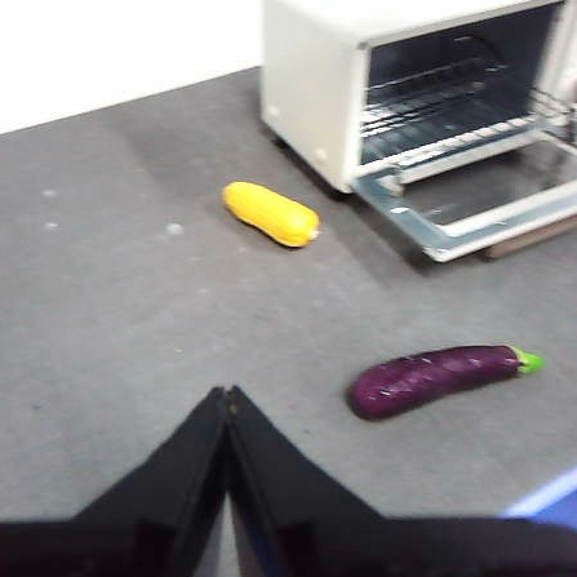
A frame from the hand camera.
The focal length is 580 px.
Prompt: Determine whether the long purple eggplant is within 50 centimeters of the end-effector fingertips. Write 1 for yes and 0 for no.
Response: 1

